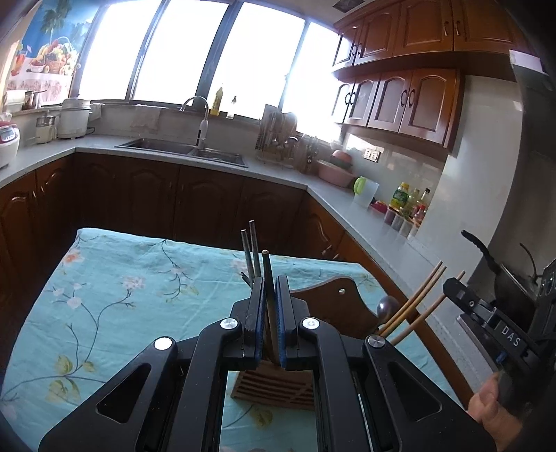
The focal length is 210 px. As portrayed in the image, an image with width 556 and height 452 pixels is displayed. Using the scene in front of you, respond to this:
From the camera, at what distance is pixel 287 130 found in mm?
1392

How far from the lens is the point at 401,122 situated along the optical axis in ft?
2.729

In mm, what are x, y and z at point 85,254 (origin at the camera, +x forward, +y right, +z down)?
(319, -372, 53)

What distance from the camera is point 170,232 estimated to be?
3.860 ft

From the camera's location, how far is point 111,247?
36.6 cm

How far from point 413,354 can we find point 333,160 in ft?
4.835

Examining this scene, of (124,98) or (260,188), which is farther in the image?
(124,98)

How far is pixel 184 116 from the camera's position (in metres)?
1.339

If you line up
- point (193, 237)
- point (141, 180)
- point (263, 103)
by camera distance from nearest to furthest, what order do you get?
point (141, 180) → point (193, 237) → point (263, 103)

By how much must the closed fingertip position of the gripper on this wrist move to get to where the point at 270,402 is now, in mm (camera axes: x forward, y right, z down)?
(71, 4, 181)

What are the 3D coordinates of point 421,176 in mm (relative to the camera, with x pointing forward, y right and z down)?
(981, 887, -300)

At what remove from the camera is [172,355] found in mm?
59

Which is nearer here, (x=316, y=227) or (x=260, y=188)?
(x=316, y=227)

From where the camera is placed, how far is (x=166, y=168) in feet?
3.293

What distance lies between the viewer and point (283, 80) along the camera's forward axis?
150.9 cm

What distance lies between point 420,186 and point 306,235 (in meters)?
0.738

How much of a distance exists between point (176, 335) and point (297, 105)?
187.0 cm

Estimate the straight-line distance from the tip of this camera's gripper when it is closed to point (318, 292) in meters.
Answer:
0.090

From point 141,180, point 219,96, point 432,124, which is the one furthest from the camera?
point 219,96

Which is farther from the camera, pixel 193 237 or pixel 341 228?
pixel 193 237

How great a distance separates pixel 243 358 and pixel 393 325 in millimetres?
196

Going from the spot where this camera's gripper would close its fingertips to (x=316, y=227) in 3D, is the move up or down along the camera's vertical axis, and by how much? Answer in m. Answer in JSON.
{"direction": "up", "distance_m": 0.041}

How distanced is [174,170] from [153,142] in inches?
19.66

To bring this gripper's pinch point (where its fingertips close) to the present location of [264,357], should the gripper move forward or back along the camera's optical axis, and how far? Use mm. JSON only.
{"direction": "forward", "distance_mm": 35}

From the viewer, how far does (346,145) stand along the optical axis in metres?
1.792

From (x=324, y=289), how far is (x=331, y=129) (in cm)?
191.3

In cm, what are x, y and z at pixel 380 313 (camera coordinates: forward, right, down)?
(21.2, 13.2, 9.9)
